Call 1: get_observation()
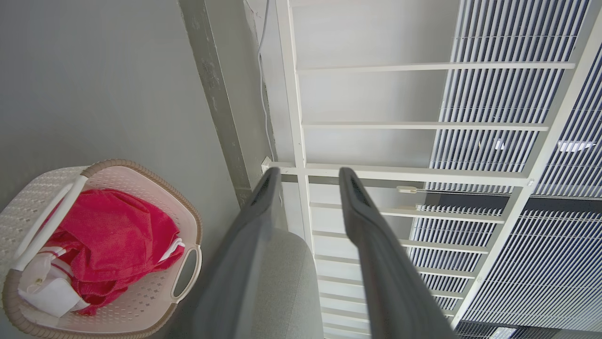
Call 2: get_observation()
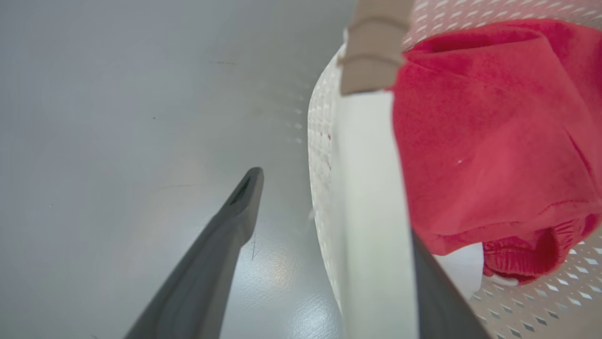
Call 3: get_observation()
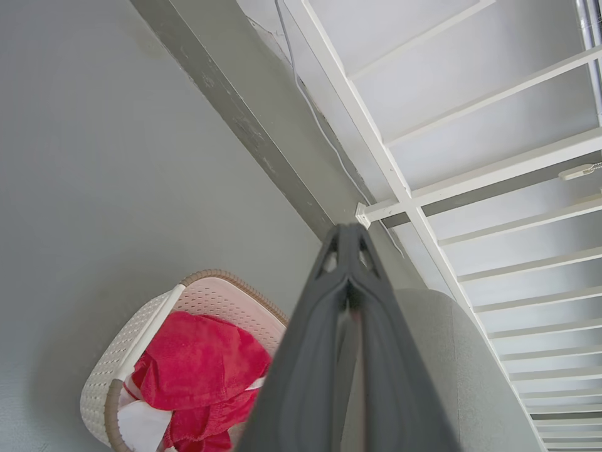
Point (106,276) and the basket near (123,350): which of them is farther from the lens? point (106,276)
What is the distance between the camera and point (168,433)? 0.401 m
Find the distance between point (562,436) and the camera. 1.353 m
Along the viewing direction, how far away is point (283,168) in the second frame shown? 0.200 m
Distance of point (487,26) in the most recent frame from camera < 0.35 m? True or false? false
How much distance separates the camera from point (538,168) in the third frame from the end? 0.745 m
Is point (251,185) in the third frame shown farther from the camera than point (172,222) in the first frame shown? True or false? true
